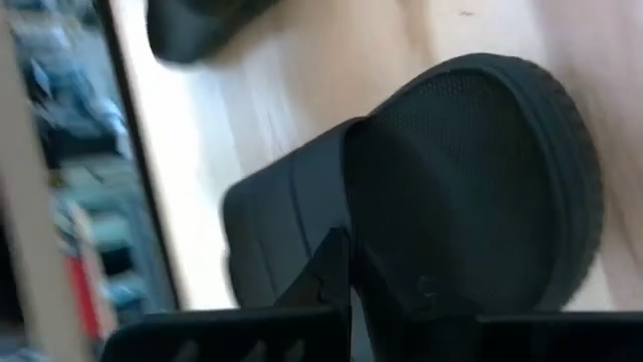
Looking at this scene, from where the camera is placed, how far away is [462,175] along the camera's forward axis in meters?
0.109

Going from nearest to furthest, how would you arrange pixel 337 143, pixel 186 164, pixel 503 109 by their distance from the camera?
pixel 503 109, pixel 337 143, pixel 186 164

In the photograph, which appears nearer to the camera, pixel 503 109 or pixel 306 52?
pixel 503 109

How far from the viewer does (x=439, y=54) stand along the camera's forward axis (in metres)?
0.136

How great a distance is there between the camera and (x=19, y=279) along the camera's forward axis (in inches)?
3.83

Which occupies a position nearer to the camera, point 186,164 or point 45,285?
point 45,285

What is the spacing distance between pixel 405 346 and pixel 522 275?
2.40 inches

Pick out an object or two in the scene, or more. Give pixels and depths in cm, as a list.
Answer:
- footbed [472,172]: 10.7 cm

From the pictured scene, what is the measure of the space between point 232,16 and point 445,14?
5.75 inches

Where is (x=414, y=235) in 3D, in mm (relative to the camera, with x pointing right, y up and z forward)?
(32, -18, 117)

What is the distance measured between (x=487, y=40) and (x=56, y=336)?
7.11 inches

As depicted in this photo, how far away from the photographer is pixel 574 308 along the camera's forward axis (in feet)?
0.371

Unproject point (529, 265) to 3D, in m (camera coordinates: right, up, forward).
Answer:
(0.063, -0.025, 0.099)

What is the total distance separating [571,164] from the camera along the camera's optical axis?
9.2 centimetres

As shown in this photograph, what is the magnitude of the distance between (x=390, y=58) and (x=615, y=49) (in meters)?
0.083

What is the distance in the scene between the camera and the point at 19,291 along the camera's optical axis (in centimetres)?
9.7

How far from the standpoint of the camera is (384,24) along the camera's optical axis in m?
0.154

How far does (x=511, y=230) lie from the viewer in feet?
0.333
